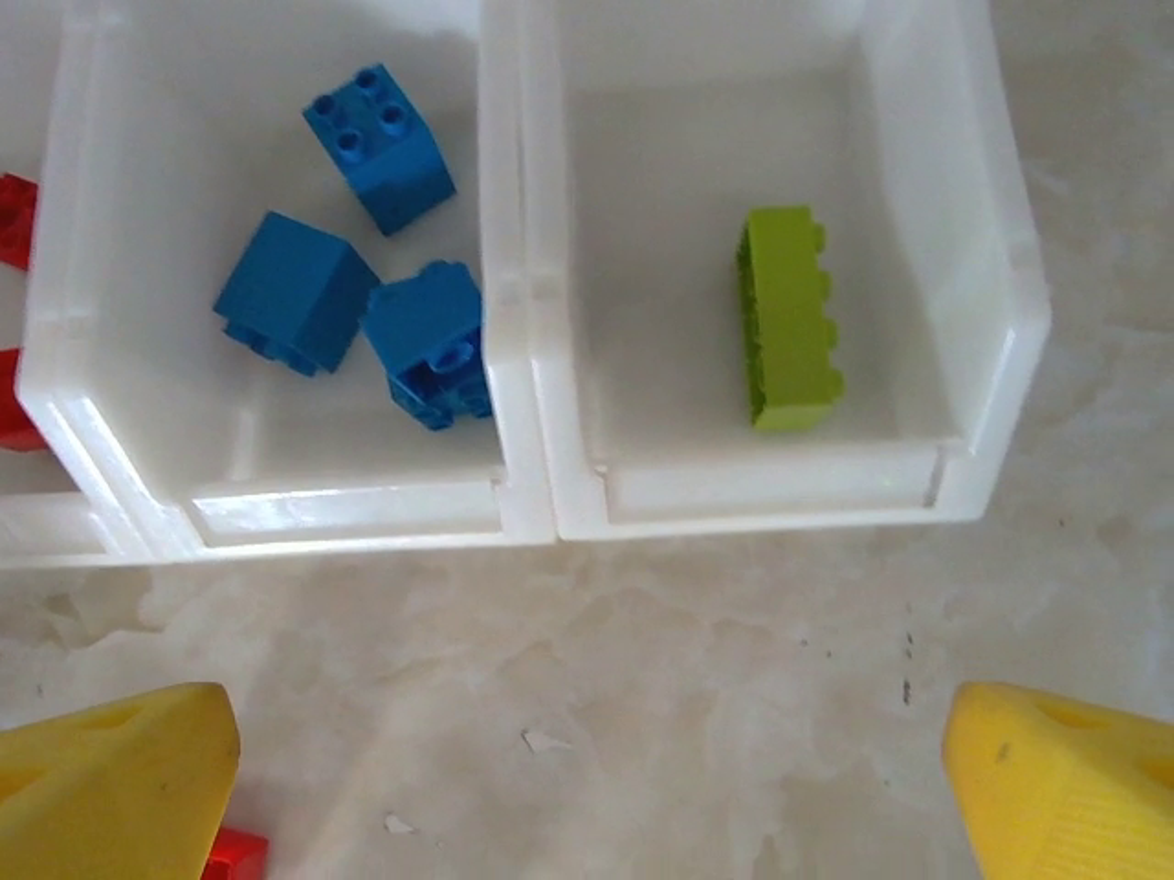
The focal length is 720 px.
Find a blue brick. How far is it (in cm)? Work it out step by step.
Location: (369, 127)
Edges: (344, 173), (423, 120)
Size in pixels = √((423 - 344)² + (173 - 120)²) = 95 px
Real size ≈ 3.1 cm
Depth = focal length × real size / size in pixels = 720 × 3.1 / 95 = 23.5 cm
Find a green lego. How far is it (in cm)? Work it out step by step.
Location: (784, 288)
Edges: (778, 208), (800, 427)
Size in pixels = √((800 - 778)² + (427 - 208)²) = 220 px
Real size ≈ 6.8 cm
Depth = focal length × real size / size in pixels = 720 × 6.8 / 220 = 22.3 cm
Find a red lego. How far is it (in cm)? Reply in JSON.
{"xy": [19, 193], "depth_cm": 26.4}
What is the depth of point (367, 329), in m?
0.191
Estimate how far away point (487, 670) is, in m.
0.234
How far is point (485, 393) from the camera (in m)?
0.223
